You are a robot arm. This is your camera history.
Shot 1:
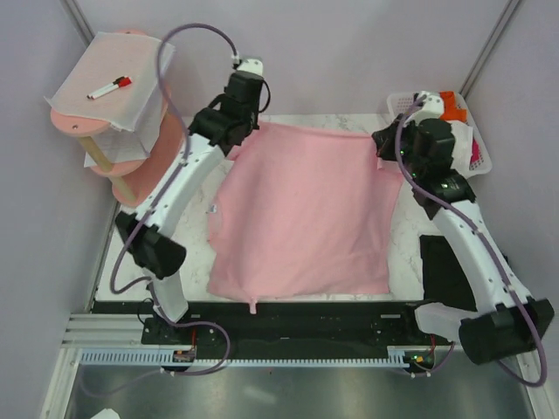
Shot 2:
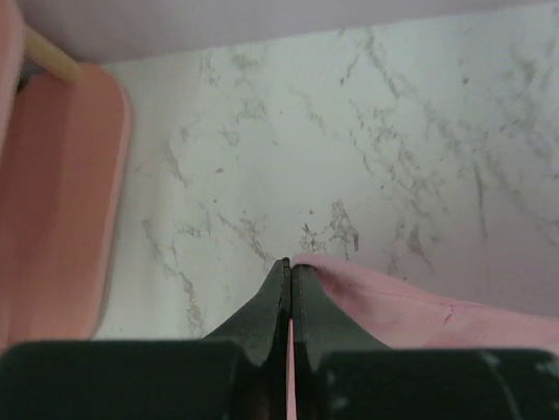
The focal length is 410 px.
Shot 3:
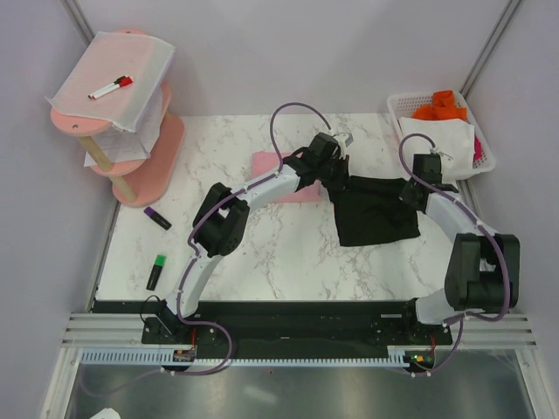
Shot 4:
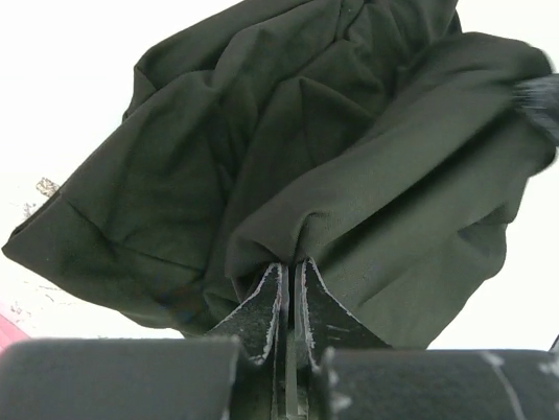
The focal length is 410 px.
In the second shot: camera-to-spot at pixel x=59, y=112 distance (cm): 54
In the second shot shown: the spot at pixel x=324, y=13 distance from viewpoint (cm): 48
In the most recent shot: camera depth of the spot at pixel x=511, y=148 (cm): 22
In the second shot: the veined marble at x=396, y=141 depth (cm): 46
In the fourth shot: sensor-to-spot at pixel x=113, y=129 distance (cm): 19
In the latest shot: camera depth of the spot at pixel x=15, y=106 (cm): 17
